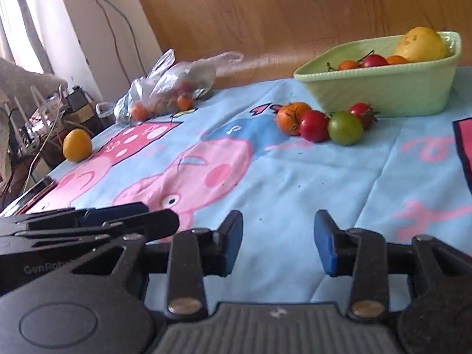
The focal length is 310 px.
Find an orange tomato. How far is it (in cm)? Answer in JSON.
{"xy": [289, 116], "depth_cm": 29.7}
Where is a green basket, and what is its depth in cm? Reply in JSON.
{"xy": [409, 88], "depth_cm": 24.8}
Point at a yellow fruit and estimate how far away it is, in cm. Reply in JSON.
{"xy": [77, 145], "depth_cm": 50.7}
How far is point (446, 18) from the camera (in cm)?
37.2
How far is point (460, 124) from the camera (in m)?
0.223
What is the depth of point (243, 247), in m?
0.192
